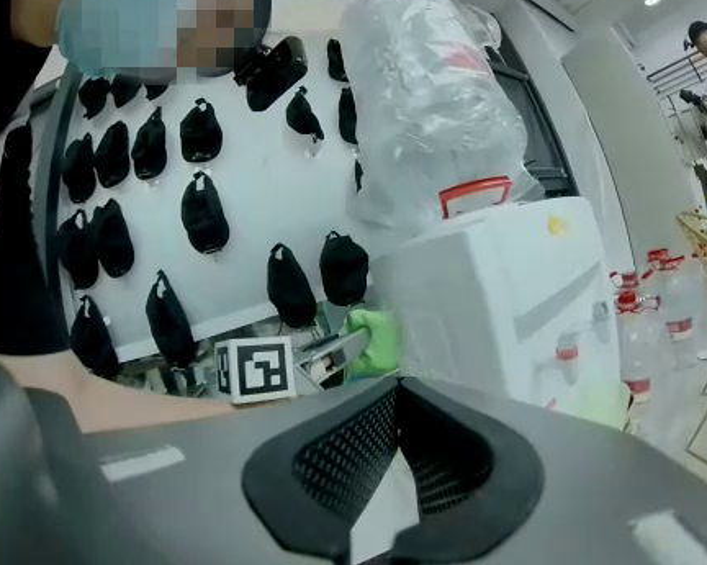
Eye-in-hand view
Pixel x=555, y=362 is less than 400 mm from camera, true? Reply YES or NO.
=> YES
How far does pixel x=355, y=349 lie from the point of view of this shot?
=> I'd say 334 mm.
Is pixel x=488, y=128 set back farther from the camera than pixel x=486, y=36? Reply YES or NO.
=> NO
What's the camera's distance to pixel x=513, y=413?
=> It's about 69 mm away.
Could you figure out which of pixel x=262, y=115 and pixel x=436, y=289 is farther away?
=> Looks like pixel x=262, y=115.
How much distance lies between pixel x=436, y=289 and pixel x=488, y=128, point to point?
=> Best guess: 228 mm.
